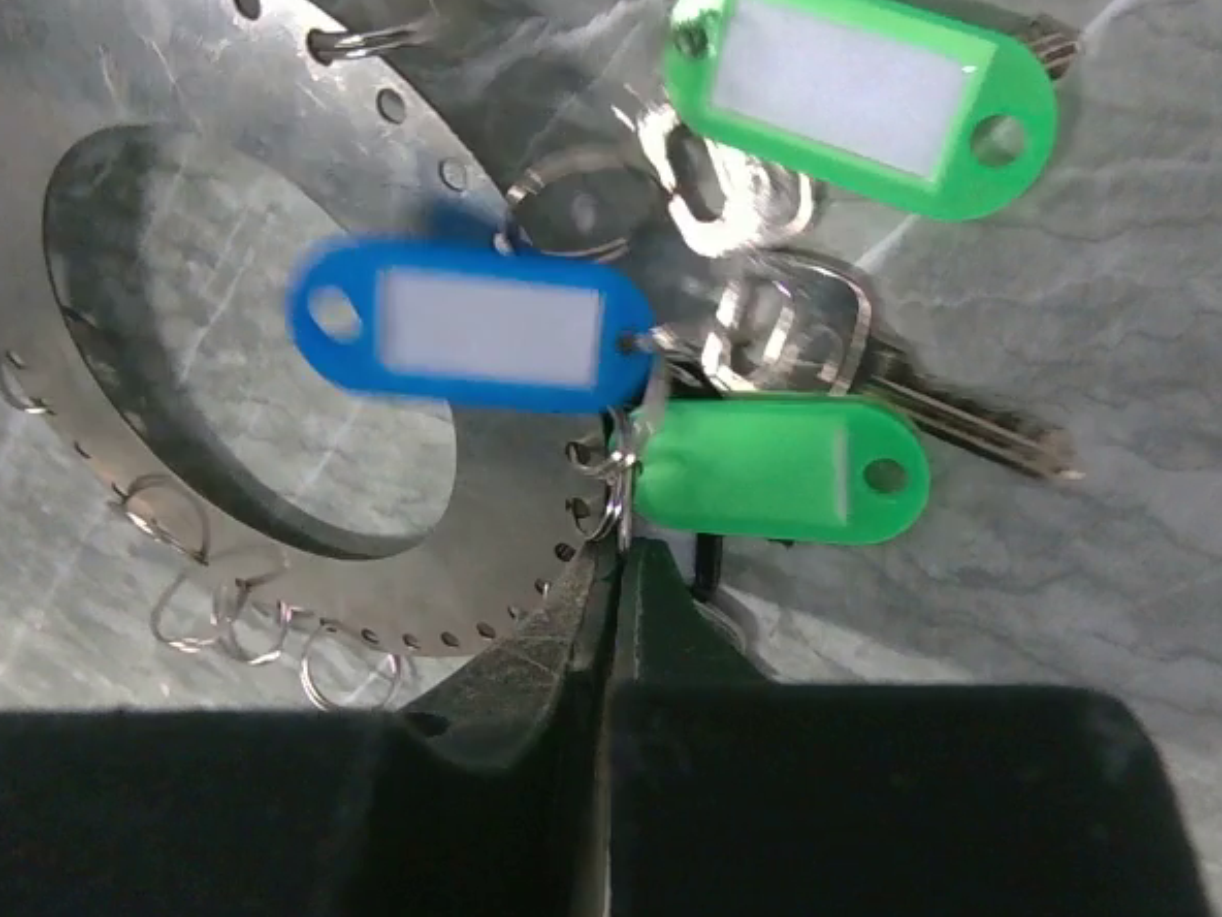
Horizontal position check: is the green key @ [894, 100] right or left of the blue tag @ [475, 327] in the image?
Right
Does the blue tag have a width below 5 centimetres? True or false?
True
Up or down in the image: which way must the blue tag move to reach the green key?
Up
